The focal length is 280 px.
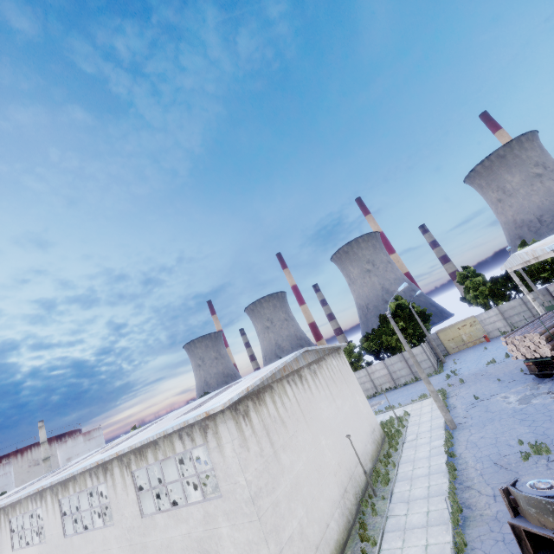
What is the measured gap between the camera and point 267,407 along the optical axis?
44.4ft

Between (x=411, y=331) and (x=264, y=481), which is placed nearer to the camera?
(x=264, y=481)

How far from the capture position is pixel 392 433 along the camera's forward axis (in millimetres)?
22344

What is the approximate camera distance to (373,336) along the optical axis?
44844 mm

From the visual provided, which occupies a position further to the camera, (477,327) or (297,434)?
(477,327)

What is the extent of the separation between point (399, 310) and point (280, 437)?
36123mm

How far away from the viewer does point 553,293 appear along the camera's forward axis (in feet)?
122

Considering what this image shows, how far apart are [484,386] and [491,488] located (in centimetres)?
1450

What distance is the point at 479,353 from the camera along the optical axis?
116 ft

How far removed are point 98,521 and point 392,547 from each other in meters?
35.0

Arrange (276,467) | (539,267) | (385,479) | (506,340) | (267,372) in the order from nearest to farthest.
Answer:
(276,467)
(267,372)
(385,479)
(506,340)
(539,267)

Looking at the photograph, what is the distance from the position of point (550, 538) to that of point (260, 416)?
9736mm

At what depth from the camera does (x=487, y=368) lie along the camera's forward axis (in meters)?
28.3

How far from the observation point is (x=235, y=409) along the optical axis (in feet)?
38.9

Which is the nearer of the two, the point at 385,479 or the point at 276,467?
the point at 276,467

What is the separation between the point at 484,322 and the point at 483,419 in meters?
27.6

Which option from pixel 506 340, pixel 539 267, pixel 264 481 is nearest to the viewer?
pixel 264 481

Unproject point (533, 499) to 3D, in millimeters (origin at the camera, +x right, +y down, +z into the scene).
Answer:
(6627, 5755, 7152)

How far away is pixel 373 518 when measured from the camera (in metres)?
14.0

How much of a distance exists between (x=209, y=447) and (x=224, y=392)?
428 centimetres

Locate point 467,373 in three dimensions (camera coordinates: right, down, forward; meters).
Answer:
(20.42, 10.37, 29.77)

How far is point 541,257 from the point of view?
65.4 ft

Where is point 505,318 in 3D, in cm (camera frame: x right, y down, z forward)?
(3247, 583, 3928)
